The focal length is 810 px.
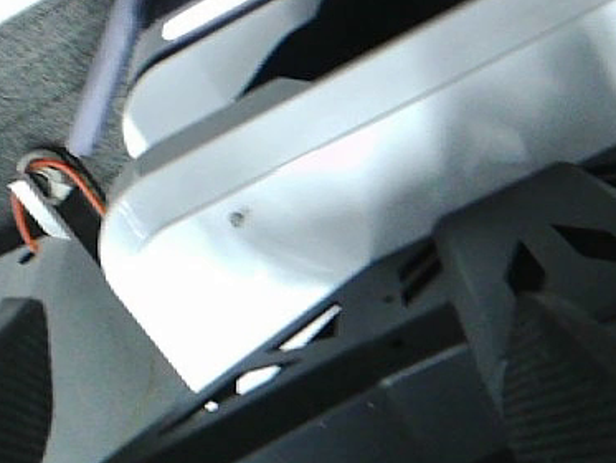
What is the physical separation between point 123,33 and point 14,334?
32.36 inches

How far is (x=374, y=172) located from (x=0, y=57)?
659 mm

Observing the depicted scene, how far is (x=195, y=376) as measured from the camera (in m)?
0.536

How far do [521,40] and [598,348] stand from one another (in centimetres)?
36.5

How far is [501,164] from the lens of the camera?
0.471 metres

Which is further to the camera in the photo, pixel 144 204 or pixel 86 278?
pixel 86 278

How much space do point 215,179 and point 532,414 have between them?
369 mm

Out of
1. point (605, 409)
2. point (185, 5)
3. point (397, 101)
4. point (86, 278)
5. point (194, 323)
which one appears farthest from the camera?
point (86, 278)

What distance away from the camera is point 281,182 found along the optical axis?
18.33 inches

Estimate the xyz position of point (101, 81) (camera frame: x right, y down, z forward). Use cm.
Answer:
(-23.6, -17.0, 91.2)

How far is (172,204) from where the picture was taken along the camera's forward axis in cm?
47.8

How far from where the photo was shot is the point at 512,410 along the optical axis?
124 millimetres

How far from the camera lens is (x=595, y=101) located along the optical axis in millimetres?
458

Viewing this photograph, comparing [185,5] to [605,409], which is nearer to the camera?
[605,409]

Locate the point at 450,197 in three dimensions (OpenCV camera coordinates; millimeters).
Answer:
(83, -20, 479)

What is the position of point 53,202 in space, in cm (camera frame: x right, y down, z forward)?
(-32.9, -3.7, 104.8)

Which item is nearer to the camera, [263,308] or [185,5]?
[263,308]

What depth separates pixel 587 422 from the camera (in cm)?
10.0

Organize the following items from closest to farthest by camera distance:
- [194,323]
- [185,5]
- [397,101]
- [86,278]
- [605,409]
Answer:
[605,409], [397,101], [194,323], [185,5], [86,278]

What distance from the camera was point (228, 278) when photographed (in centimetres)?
49.7

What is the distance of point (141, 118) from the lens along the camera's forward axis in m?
0.666

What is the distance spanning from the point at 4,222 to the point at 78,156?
0.505ft

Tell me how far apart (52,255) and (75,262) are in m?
0.032
